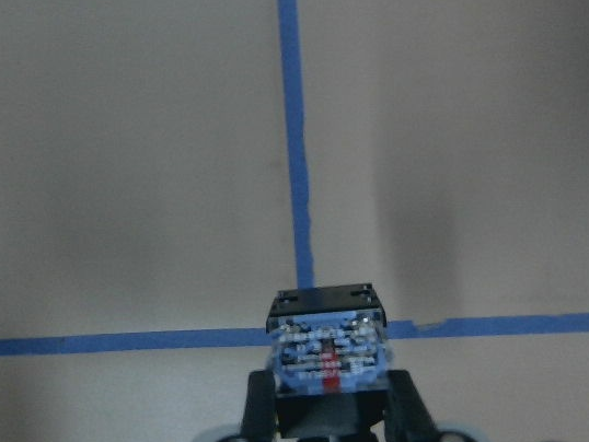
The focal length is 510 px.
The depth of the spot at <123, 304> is 28 cm.
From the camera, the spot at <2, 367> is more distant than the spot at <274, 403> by 14 cm.
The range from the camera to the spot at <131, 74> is 27 cm.
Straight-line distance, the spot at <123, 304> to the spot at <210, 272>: 5 cm.
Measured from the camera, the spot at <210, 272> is 27 cm away.
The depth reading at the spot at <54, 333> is 28 cm.
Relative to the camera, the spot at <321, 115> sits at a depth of 26 cm.
